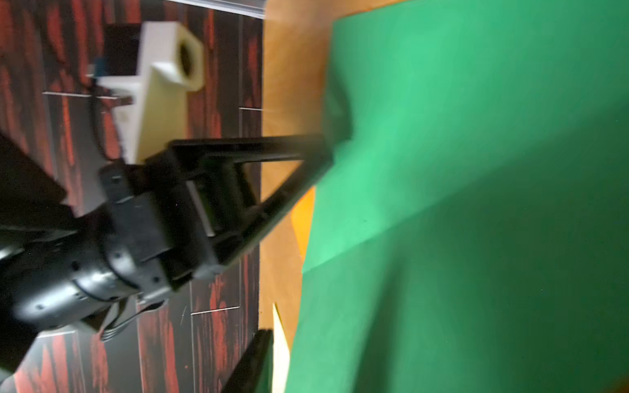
**Which has the lower depth value, the point at 534,9 or the point at 85,170?
[A] the point at 534,9
[B] the point at 85,170**
A

**Can you tell if the point at 247,88 is more than 10 in away from the camera?
[A] No
[B] Yes**
B

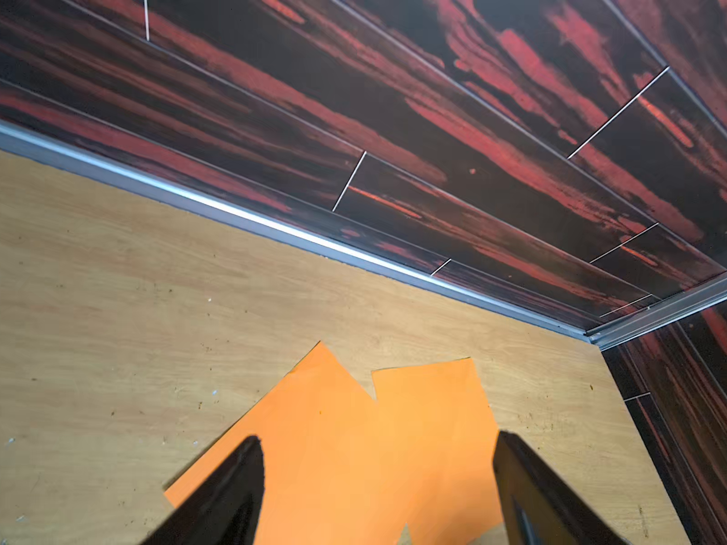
**Which has the lower depth value, the point at 565,329 or the point at 365,248?
[A] the point at 565,329
[B] the point at 365,248**
B

**Can you tell if the point at 255,381 is more than 7 in away from the camera?
[A] No
[B] Yes**
B

